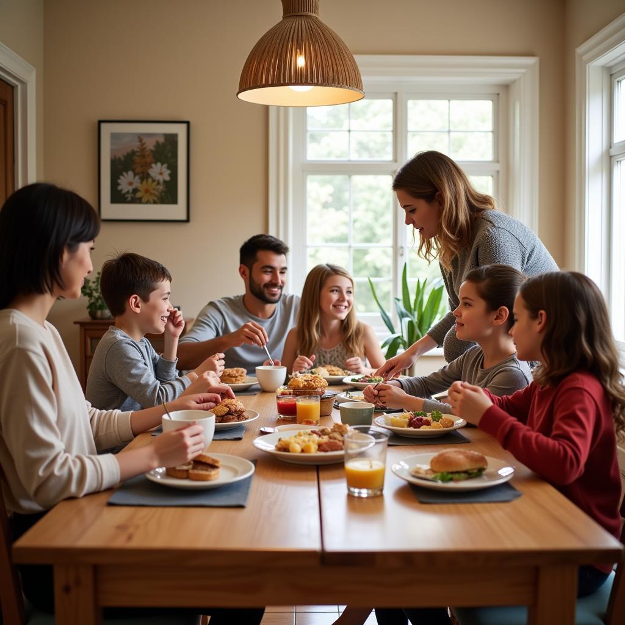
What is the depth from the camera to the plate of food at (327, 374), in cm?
258.8
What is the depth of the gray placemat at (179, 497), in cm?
122.2
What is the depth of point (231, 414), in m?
1.792
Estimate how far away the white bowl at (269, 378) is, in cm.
241.0
